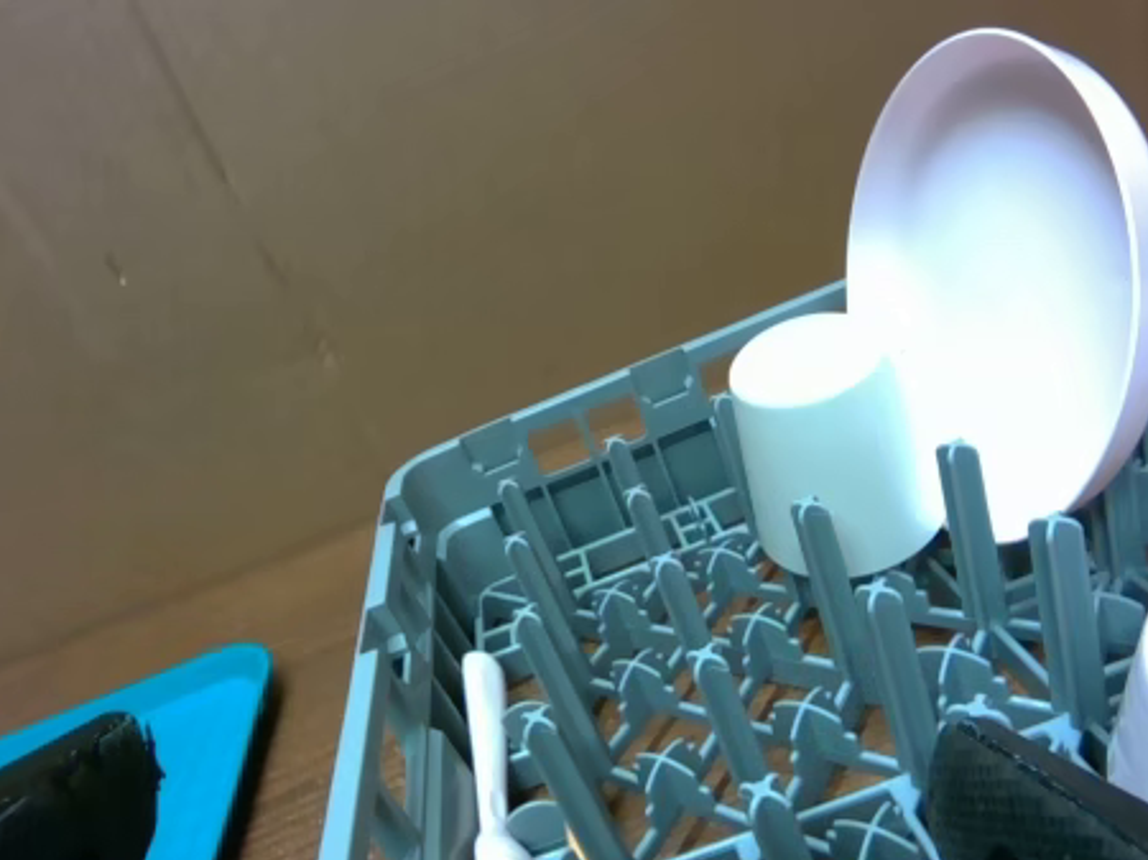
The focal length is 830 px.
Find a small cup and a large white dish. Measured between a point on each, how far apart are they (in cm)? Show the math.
Small cup: pixel (835, 450), depth: about 29.5 cm
Large white dish: pixel (1011, 220), depth: about 30.1 cm
Difference in the image plane: about 10.8 cm
Depth difference = 30.1 - 29.5 = 0.6 cm
Straight-line distance = sqrt(difference in the image plane^2 + depth difference^2) = sqrt(10.8^2 + 0.6^2) = 10.8 cm
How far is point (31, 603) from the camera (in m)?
0.663
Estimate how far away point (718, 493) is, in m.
0.445
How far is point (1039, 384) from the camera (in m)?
0.292
